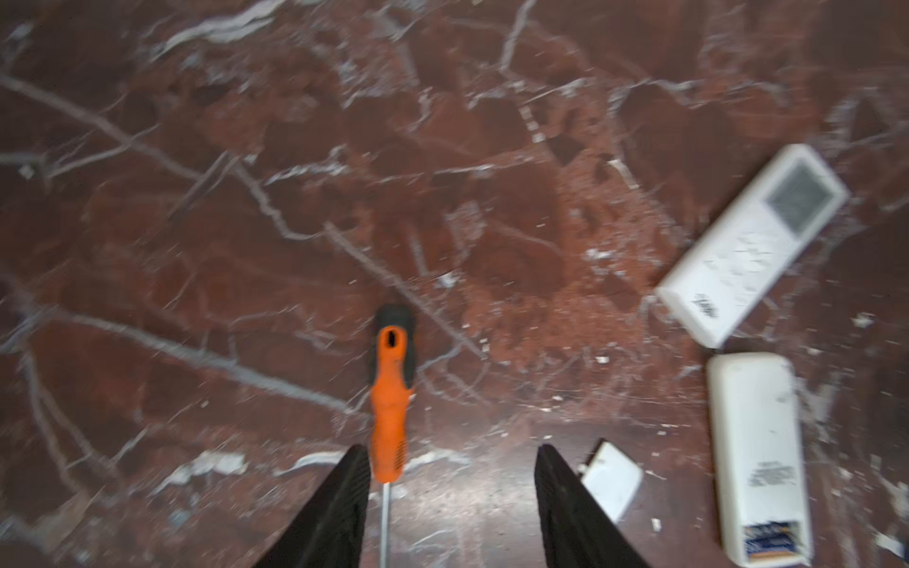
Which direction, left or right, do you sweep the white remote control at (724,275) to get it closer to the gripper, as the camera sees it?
left
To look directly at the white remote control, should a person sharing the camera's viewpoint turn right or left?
right
